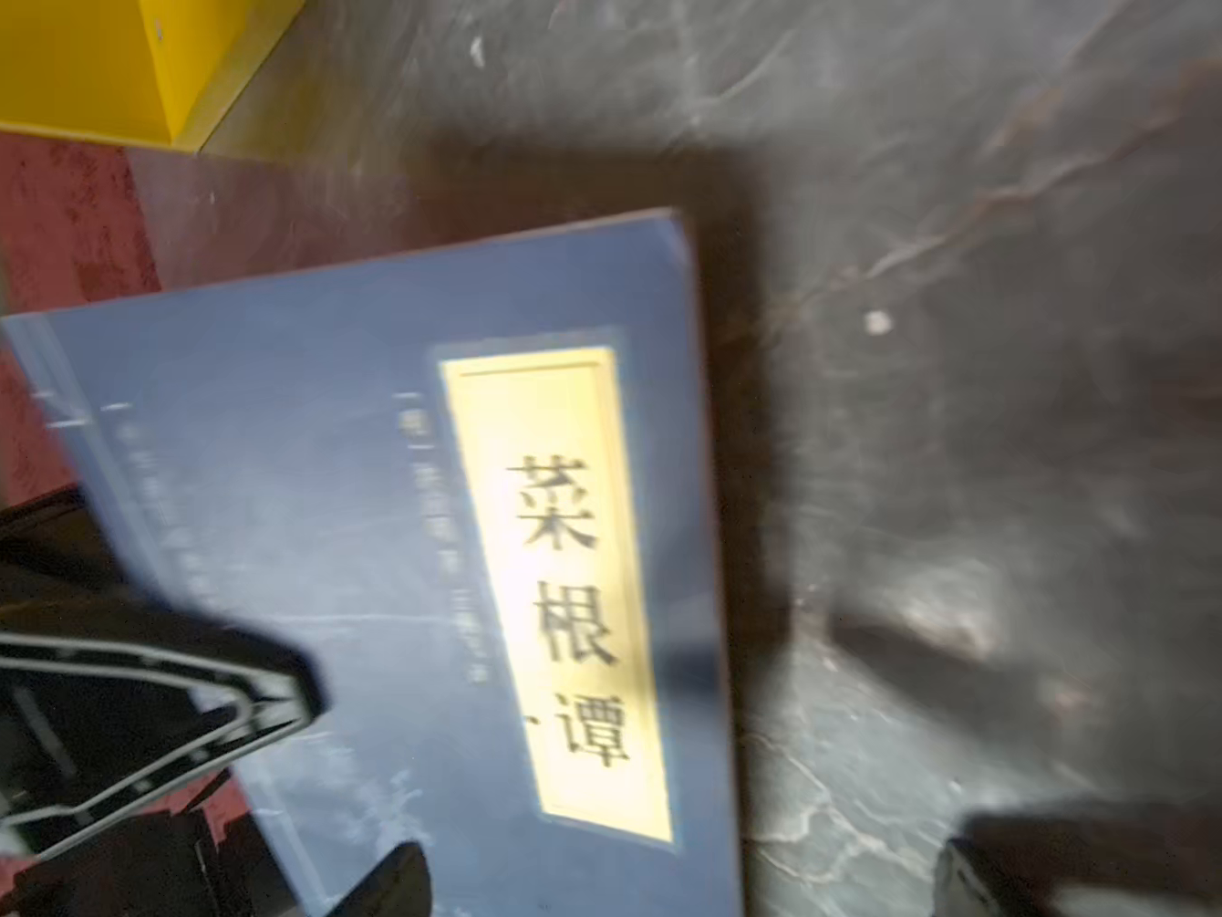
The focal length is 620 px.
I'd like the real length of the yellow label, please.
87 millimetres

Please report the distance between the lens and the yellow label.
100 millimetres

